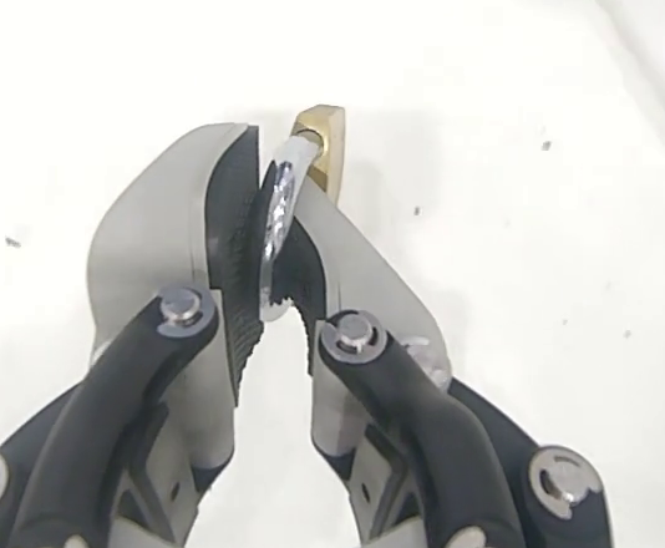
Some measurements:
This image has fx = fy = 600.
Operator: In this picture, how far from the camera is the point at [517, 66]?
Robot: About 17.9 centimetres
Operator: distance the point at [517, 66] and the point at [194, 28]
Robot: About 10.0 centimetres
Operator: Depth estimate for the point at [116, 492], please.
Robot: About 7.4 centimetres
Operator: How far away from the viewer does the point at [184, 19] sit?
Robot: About 17.1 centimetres
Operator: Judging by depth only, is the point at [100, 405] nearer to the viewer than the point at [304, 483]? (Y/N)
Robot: Y
